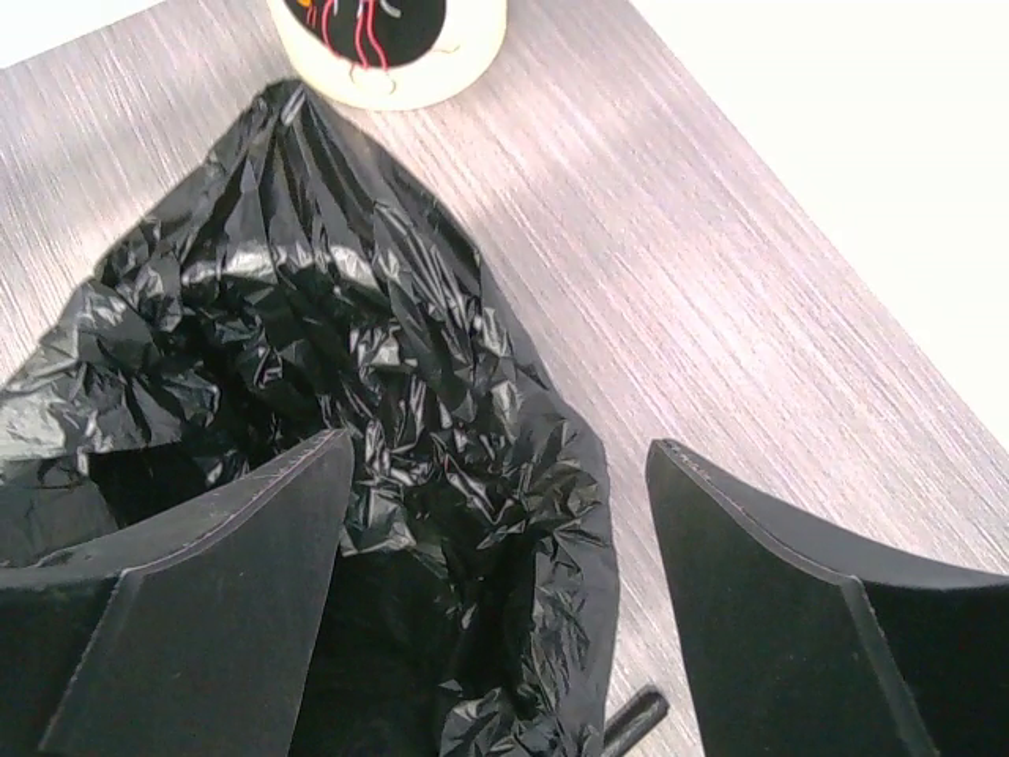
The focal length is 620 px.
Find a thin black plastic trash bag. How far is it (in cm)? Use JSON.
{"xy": [300, 292], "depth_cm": 22.1}
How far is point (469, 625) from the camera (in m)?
0.230
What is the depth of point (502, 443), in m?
0.202
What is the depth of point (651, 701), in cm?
39.6
